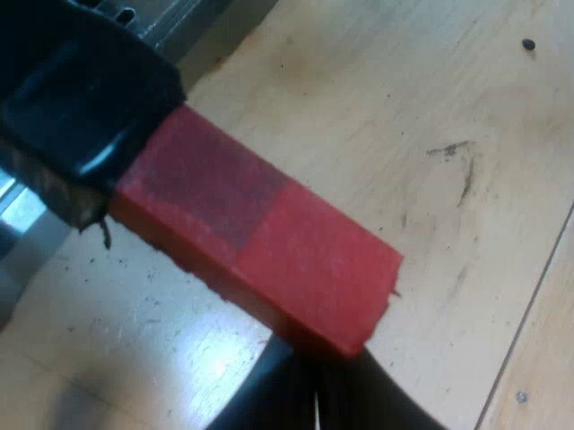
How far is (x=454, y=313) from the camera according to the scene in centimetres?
31.7

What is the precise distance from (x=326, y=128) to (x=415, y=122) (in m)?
0.06

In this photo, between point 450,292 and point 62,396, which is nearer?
point 62,396

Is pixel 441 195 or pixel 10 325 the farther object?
pixel 441 195

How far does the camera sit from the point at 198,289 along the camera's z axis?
282mm

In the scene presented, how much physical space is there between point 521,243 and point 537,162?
64 millimetres

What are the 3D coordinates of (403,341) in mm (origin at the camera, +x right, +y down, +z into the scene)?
(60, 62, 299)

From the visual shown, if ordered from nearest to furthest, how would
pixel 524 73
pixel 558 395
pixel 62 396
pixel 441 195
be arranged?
pixel 62 396
pixel 558 395
pixel 441 195
pixel 524 73

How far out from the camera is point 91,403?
0.25 meters

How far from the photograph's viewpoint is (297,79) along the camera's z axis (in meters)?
0.34

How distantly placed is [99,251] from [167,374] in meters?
0.07

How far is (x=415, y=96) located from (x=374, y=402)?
1.018 feet

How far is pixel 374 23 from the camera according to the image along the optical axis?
369 mm

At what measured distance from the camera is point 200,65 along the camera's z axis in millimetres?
294

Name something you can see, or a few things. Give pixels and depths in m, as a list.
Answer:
- wooden table (421, 107): 0.359 m

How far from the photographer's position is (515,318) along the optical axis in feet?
1.08

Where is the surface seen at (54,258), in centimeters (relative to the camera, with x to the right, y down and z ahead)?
(-11.6, 1.4, 26.4)

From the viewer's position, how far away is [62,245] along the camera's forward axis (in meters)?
0.27
